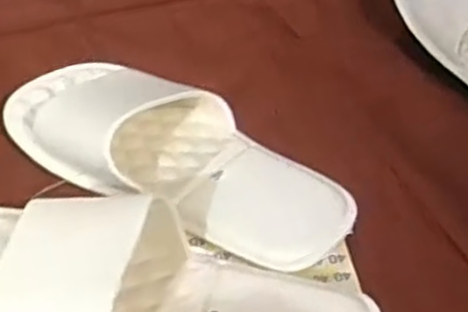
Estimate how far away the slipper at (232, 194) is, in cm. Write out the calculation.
Opposite edges: (17, 88), (350, 232)
Real size parallel to the image plane ≈ 24.4 cm
Size in pixels = sqrt((350 - 17)^2 + (232 - 88)^2) = 363 px
Focal length ≈ 700 px
Depth = focal length * real size / size in pixels = 700 * 24.4 / 363 = 47.1 cm
